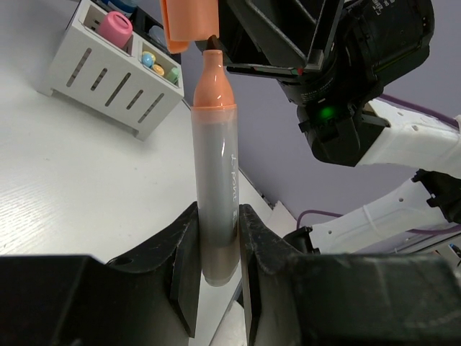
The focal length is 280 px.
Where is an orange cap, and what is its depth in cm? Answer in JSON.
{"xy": [189, 19], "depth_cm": 10.3}
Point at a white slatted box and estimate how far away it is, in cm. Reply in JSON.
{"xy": [106, 77], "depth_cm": 43.4}
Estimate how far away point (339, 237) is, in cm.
46.5
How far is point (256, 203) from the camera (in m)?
0.73
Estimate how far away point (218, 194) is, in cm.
11.5
